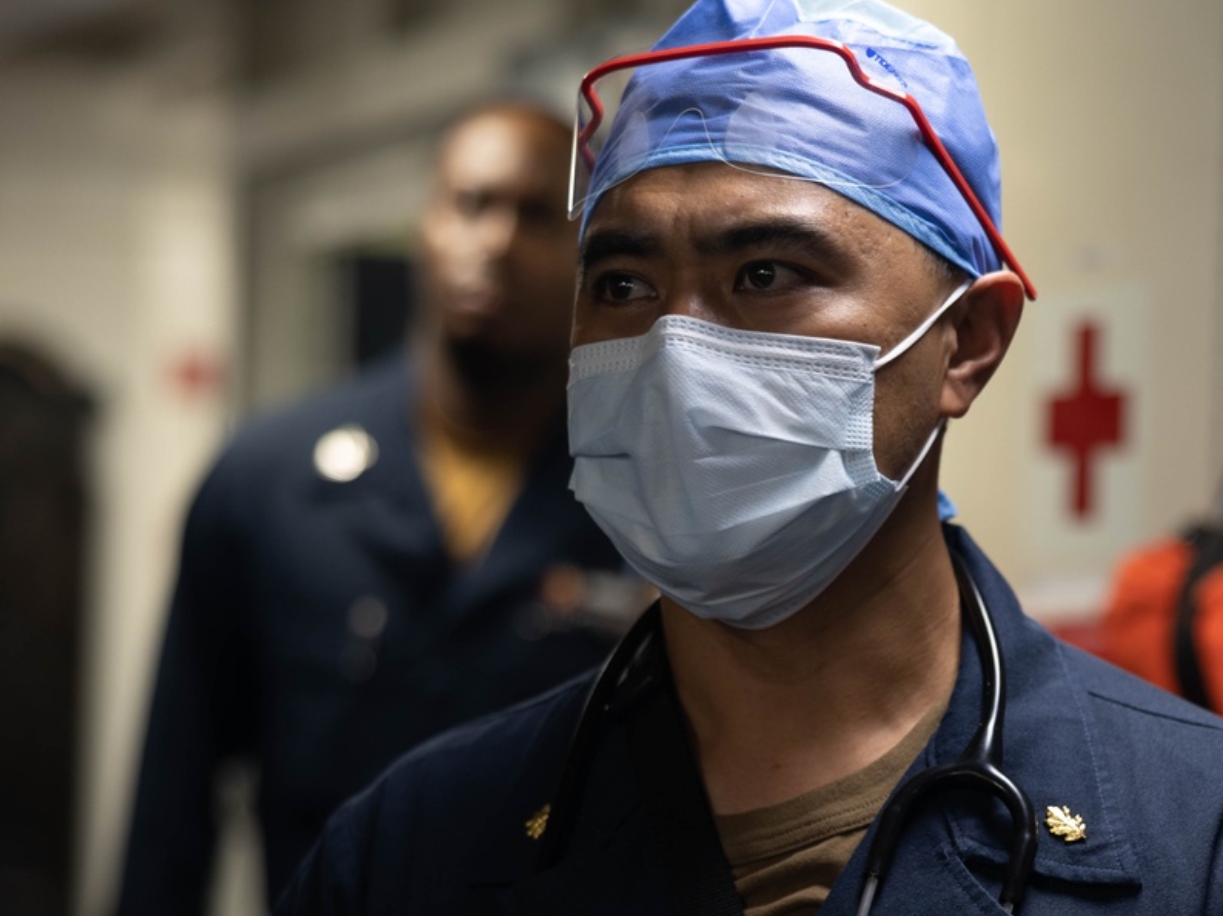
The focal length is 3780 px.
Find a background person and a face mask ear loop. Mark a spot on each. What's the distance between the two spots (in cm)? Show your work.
Background person: pixel (371, 568), depth: about 285.1 cm
Face mask ear loop: pixel (897, 356), depth: about 176.2 cm
Difference across the image: about 36.0 cm
Depth difference = 285.1 - 176.2 = 108.9 cm
Straight-line distance = sqrt(difference across the image^2 + depth difference^2) = sqrt(36.0^2 + 108.9^2) = 114.7 cm
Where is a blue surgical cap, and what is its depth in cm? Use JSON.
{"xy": [814, 108], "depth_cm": 174.1}
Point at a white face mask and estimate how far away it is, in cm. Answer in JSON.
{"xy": [737, 458], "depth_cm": 173.5}
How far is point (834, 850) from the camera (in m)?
1.759
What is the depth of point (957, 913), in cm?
170.1
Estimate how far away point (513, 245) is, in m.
2.855
